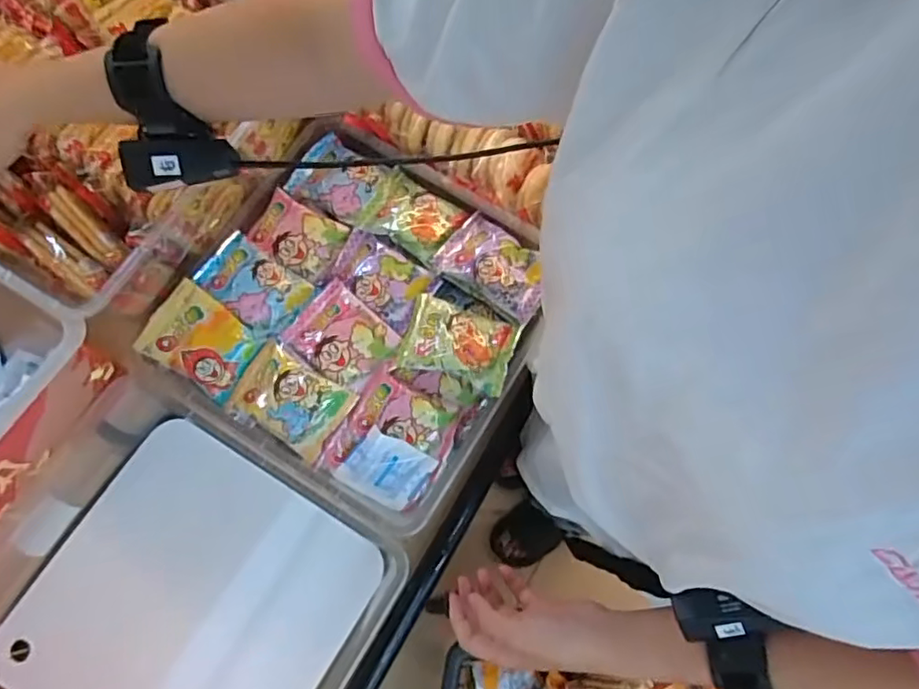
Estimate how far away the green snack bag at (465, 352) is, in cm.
54.1
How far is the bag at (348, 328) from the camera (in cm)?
54.8
